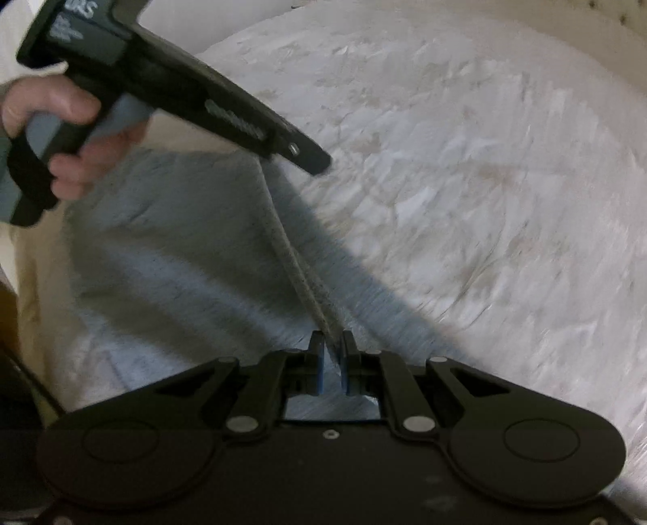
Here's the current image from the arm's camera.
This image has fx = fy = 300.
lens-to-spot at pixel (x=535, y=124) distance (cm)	26
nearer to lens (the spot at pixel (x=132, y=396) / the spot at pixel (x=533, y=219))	spot at pixel (x=132, y=396)
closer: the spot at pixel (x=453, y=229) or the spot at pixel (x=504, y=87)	spot at pixel (x=453, y=229)
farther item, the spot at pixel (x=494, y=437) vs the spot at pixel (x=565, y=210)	spot at pixel (x=565, y=210)
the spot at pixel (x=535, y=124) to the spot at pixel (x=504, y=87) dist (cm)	9
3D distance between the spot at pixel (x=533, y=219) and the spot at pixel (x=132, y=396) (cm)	29
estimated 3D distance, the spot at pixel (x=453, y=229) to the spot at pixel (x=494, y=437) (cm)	20
